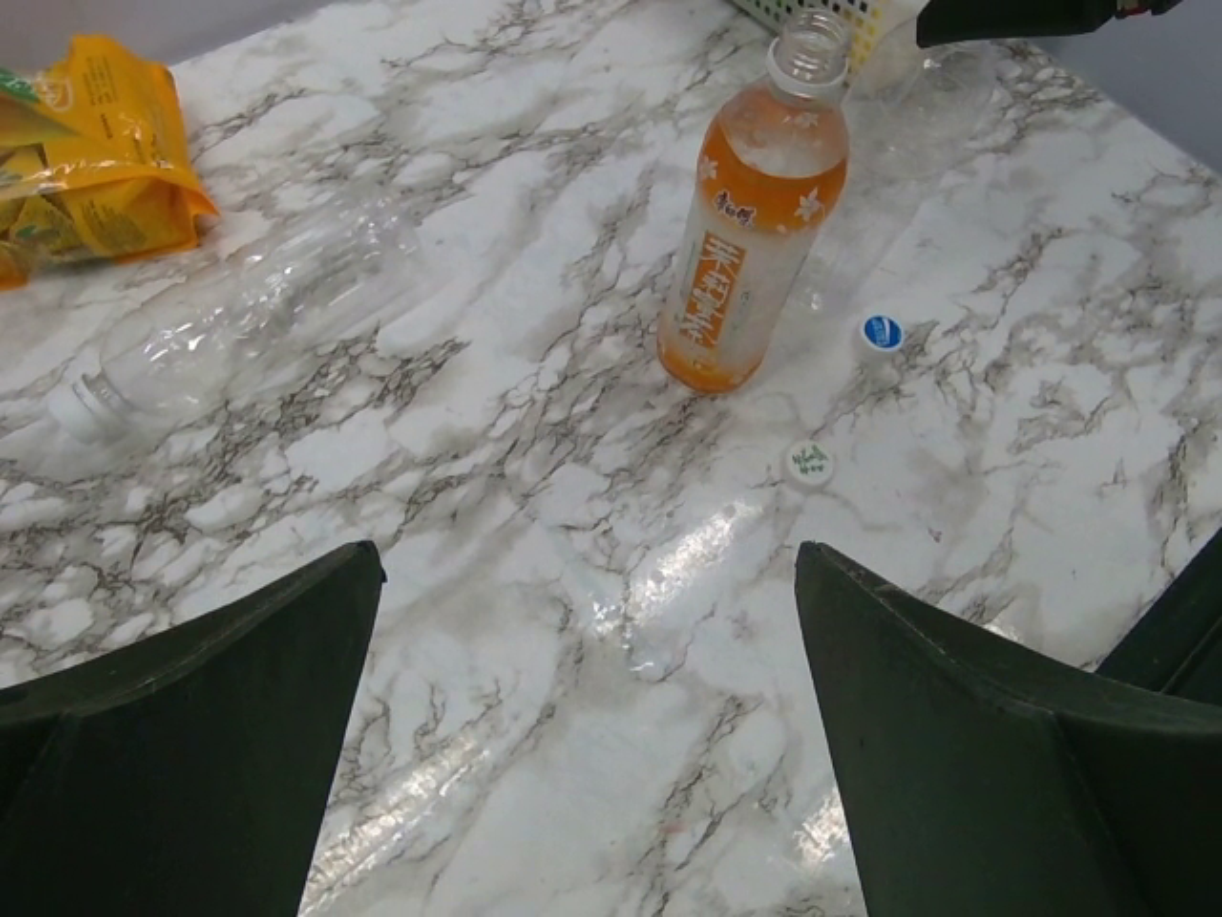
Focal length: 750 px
does moving the orange bottle to the white cap located at [808, 463] mean bringing it closer to the camera or farther from the camera?

Farther

Is the white cap located at [808, 463] over 13 mm across? (yes/no)

Yes

If the robot picked up the white cap located at [808, 463], which way would it have to carry it in the image to reach the orange bottle, down or up?

Up

Considering only horizontal position, should the white cap located at [808, 463] be moved right or left to be centred in the frame?

Left

